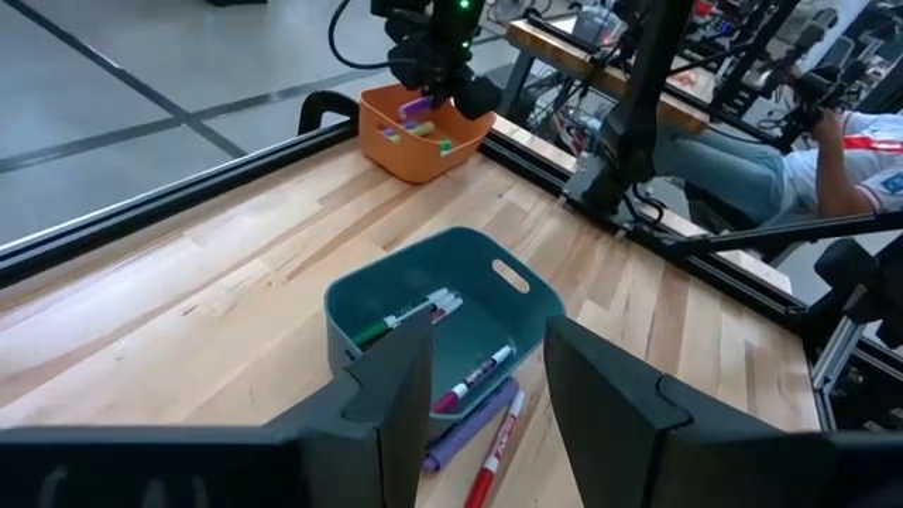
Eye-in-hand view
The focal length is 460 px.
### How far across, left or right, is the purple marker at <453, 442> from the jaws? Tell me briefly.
Maybe 0.012 m left.

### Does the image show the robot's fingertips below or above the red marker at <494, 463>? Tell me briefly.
The robot's fingertips appear above the red marker at <494, 463> in the image.

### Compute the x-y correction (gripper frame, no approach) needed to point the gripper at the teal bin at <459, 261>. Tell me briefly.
It's 0.006 m left and 0.115 m down.

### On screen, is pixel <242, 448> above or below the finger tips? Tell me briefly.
Pixel <242, 448> appears below the finger tips in the shot.

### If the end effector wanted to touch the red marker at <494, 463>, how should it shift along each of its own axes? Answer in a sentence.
Move the gripper 0.022 m right, 0.228 m down and 0.194 m forward.

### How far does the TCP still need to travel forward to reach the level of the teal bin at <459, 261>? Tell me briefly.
0.361 m or so.

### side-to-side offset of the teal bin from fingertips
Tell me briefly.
Around 0.006 m left.

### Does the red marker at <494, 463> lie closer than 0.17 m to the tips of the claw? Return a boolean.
False

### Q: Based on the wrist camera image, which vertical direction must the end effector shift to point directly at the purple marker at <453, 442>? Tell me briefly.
Down.

